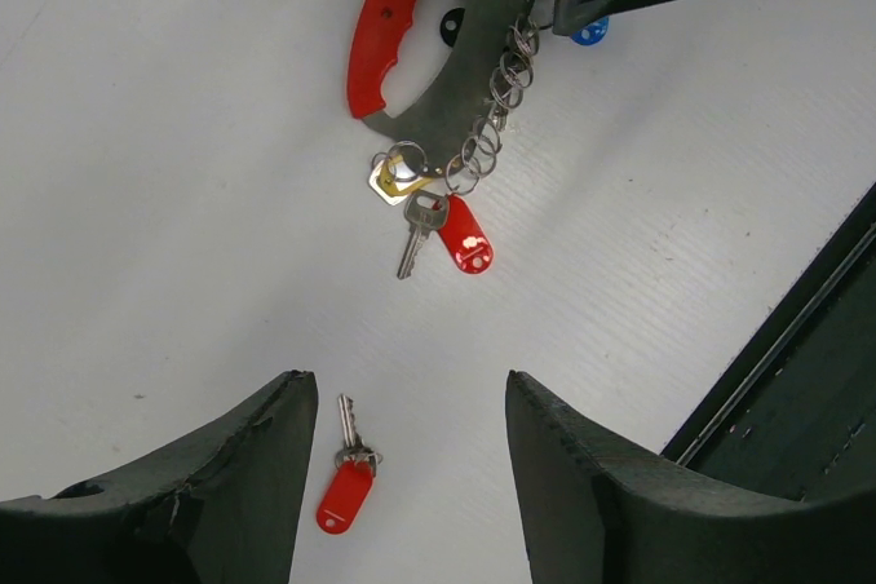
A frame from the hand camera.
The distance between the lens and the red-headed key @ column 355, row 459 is 34 centimeters.
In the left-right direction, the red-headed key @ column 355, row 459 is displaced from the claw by 3 centimeters to the left.
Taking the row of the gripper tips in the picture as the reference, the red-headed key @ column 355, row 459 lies below it.
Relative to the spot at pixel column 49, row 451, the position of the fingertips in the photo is higher.
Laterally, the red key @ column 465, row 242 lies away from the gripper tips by 3 centimeters to the right.
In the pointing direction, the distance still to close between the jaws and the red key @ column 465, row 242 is 16 centimeters.
